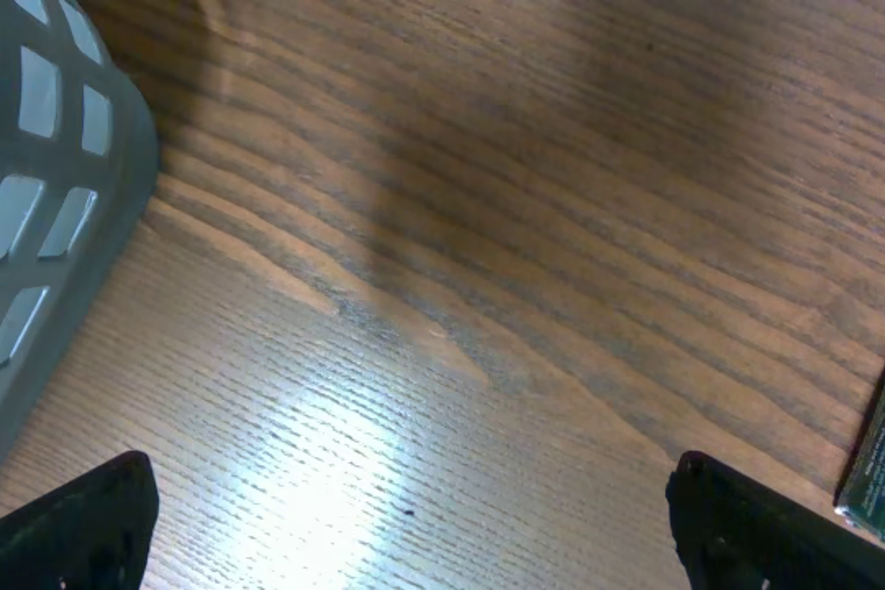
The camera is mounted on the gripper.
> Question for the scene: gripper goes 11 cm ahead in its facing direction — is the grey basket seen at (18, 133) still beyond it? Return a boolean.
false
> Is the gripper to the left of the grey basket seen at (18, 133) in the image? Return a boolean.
false
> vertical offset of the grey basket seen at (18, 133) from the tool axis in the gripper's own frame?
up: 5.3 cm
